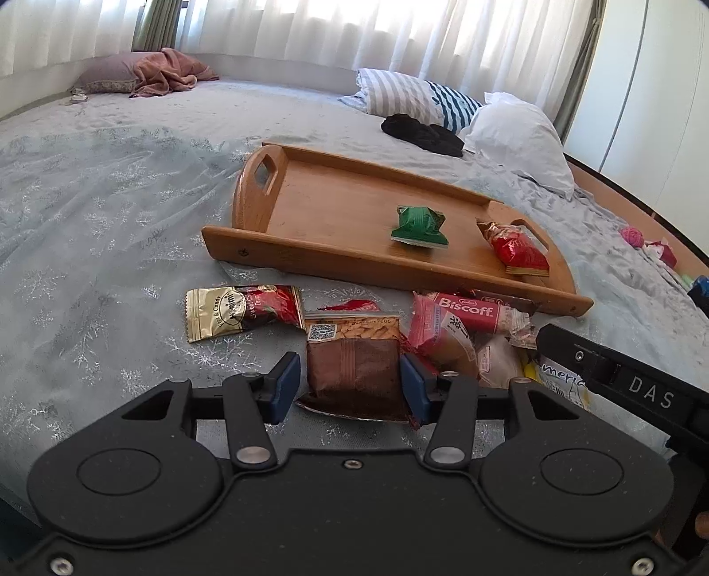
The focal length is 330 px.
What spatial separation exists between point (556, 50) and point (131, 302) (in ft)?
7.331

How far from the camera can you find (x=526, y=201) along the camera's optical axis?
0.641 m

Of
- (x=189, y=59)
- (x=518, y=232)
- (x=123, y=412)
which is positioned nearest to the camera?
(x=123, y=412)

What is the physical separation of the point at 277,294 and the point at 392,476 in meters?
0.157

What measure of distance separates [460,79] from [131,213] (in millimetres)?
1804

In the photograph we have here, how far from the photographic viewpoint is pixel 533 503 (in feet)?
0.136

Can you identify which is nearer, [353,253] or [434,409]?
[434,409]

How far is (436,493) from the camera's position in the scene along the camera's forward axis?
0.049 m

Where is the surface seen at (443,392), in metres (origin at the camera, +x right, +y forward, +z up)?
(0.029, 0.098, -0.036)

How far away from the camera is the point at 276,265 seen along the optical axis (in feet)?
0.763

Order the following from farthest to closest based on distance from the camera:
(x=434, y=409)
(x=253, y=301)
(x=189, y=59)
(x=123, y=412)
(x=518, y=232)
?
(x=189, y=59) → (x=518, y=232) → (x=253, y=301) → (x=434, y=409) → (x=123, y=412)

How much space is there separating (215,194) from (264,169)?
8.5cm

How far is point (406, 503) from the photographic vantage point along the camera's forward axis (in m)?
0.047

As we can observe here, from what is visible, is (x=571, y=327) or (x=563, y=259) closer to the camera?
(x=571, y=327)

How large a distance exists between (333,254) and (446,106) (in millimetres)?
1278

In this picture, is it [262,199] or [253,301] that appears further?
[262,199]

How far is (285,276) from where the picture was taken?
0.232m

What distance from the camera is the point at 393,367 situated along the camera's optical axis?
137mm

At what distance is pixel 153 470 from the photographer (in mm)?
48

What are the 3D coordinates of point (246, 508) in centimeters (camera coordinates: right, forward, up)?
(-1.8, 4.4, -3.9)

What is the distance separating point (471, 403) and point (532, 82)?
6.859 feet

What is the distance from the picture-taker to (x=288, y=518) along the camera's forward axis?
43 mm

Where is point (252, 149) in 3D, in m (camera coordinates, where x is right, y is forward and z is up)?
(-0.128, 0.385, 0.166)
